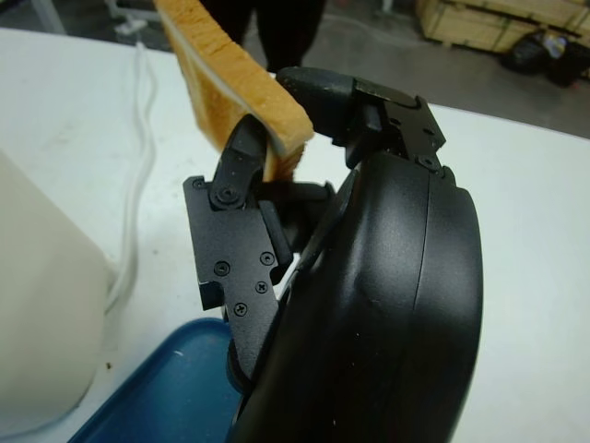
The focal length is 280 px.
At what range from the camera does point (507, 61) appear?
2102mm

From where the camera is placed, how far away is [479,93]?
1.829 m

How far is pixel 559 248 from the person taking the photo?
30.9 centimetres

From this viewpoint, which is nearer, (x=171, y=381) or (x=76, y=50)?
(x=171, y=381)

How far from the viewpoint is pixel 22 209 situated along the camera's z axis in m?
0.136

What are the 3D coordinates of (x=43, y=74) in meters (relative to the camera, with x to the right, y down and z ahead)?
(-0.336, -0.198, 0.374)

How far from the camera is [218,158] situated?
32.0 cm

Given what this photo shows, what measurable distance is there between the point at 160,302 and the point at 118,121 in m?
0.240

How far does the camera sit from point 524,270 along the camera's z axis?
288 mm

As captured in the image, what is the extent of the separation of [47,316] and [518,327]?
14.14 inches

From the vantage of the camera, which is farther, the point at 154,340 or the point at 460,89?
the point at 460,89

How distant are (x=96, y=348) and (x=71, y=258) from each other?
0.222 ft

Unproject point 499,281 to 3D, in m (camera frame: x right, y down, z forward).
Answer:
(0.213, 0.064, 0.277)

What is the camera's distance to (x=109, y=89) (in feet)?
1.212

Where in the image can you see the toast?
[230, 65]

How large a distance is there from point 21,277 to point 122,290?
0.330 ft

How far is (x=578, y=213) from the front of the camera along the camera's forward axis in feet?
1.128

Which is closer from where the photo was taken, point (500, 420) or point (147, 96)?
point (500, 420)
